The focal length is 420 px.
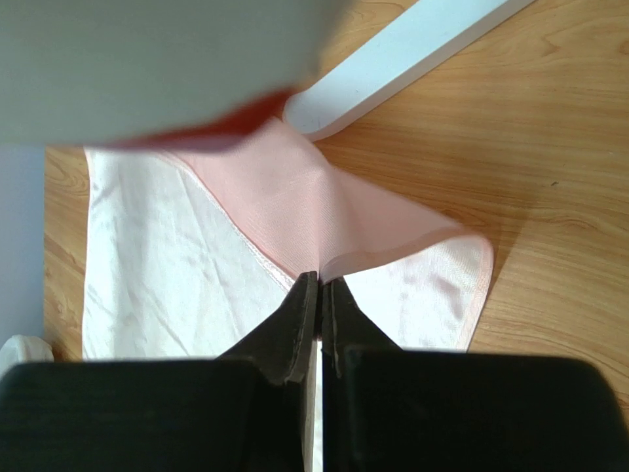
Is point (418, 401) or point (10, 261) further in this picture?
point (10, 261)

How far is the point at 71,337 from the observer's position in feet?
2.037

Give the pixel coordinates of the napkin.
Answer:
(348, 216)

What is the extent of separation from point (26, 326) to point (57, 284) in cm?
15.4

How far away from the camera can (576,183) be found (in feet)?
0.657

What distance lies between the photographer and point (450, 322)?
24.6 cm

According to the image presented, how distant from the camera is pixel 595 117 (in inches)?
7.60

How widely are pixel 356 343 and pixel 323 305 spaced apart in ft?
0.092

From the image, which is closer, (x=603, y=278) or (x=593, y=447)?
(x=593, y=447)

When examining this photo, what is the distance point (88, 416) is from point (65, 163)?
0.647m

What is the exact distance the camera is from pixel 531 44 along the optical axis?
0.679 feet

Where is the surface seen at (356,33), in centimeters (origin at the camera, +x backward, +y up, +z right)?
(-27.1, 13.0, 2.7)

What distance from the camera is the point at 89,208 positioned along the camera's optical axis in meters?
0.541

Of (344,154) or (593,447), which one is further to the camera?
(344,154)

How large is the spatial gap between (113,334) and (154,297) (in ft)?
0.391

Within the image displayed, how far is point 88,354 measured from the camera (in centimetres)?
58.4

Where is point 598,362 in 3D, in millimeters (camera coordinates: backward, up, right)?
(-201, -61, 137)

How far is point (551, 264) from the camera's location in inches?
8.29
